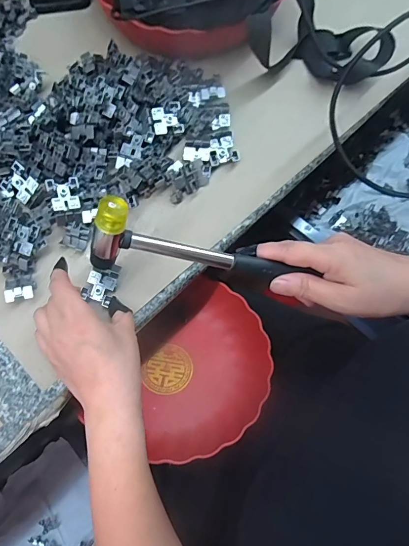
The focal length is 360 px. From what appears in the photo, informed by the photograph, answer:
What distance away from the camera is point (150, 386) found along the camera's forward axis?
0.448 meters

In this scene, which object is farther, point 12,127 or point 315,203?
point 315,203

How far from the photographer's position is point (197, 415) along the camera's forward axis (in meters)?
0.435

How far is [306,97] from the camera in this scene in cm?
51.0

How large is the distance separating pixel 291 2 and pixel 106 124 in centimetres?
26.6

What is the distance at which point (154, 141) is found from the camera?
423mm

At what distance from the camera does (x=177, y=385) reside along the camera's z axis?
455 millimetres

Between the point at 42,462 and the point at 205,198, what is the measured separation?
0.724 meters

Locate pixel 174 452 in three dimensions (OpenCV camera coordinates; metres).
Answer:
(-0.039, 0.219, 0.397)

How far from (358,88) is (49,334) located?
45.5cm

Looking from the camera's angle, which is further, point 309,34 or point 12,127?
point 309,34

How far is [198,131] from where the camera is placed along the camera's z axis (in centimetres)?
43.8

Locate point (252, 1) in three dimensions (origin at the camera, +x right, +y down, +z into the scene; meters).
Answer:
(0.037, -0.264, 0.436)

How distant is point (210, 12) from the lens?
0.438 metres

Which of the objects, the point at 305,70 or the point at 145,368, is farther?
the point at 305,70

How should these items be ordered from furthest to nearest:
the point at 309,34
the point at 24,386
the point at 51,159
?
the point at 309,34 → the point at 51,159 → the point at 24,386

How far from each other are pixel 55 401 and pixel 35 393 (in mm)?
20

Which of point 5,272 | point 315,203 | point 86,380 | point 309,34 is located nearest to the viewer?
point 86,380

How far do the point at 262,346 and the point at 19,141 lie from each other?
364 mm

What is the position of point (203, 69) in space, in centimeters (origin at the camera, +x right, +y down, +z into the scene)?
(-1.3, -22.9, 48.1)

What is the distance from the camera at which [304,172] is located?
0.458 m

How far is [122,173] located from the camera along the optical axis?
38.0 cm

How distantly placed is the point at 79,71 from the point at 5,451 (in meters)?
0.434
